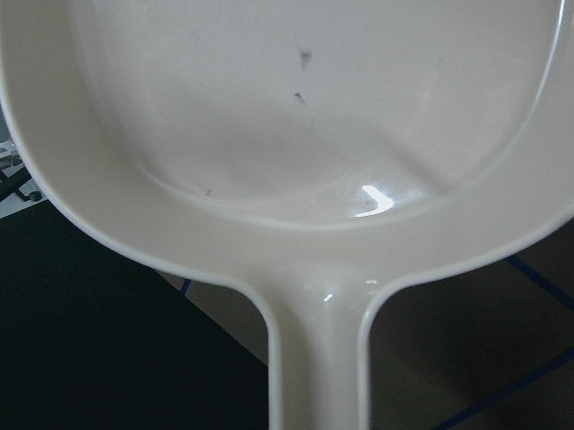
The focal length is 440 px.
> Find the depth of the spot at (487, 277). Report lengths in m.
0.434 m
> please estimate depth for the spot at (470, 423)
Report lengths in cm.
52.0 cm
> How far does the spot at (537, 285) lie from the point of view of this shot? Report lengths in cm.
41.3 cm
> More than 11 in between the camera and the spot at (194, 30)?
no
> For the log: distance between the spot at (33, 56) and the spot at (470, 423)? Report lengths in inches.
22.1 in
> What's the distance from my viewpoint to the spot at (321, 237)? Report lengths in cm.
16.6 cm
